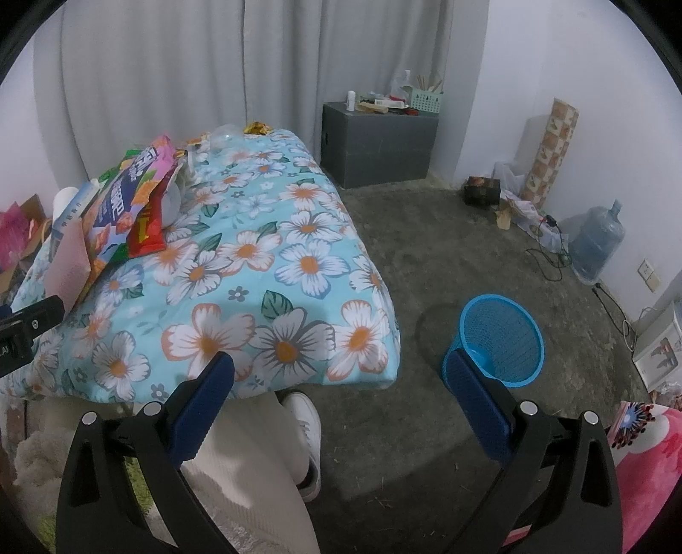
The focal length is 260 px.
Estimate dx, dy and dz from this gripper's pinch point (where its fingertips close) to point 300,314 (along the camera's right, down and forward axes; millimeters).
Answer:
(-32, -11, 76)

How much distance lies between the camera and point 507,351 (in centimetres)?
61.5

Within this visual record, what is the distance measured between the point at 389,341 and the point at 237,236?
187mm

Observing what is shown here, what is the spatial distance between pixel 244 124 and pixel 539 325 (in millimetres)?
1574

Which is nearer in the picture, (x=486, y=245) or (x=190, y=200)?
(x=190, y=200)

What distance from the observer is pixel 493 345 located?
2.158 feet

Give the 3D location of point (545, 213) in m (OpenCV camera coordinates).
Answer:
(1.256, -0.419, 1.190)

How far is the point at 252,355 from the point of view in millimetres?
183

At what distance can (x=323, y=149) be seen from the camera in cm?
135.0

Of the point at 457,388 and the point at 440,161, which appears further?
the point at 440,161

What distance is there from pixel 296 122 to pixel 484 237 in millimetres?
1103

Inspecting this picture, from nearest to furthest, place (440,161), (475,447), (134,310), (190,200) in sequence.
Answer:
1. (134,310)
2. (190,200)
3. (475,447)
4. (440,161)

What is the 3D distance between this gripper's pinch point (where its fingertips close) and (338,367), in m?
0.081

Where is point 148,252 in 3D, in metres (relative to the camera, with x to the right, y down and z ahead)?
(-0.208, -0.032, 0.230)

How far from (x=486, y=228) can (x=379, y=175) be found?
634 millimetres

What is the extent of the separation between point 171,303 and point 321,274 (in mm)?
140

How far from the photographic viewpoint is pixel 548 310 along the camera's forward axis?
83.3 cm

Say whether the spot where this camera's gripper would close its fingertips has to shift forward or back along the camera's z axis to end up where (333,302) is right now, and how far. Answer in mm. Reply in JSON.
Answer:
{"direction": "forward", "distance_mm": 87}

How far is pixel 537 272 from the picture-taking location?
981 millimetres

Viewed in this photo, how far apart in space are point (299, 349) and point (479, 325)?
0.629 m

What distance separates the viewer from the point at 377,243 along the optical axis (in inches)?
40.65

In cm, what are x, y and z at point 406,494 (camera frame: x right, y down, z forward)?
(16.1, 50.3, 45.5)

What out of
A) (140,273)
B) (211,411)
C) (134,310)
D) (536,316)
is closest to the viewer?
(211,411)

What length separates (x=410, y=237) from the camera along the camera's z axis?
107.1 centimetres

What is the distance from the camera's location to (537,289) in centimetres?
90.6

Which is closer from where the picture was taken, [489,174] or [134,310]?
[134,310]

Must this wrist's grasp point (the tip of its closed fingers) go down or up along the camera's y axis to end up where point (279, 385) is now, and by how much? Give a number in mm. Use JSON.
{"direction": "down", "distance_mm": 45}
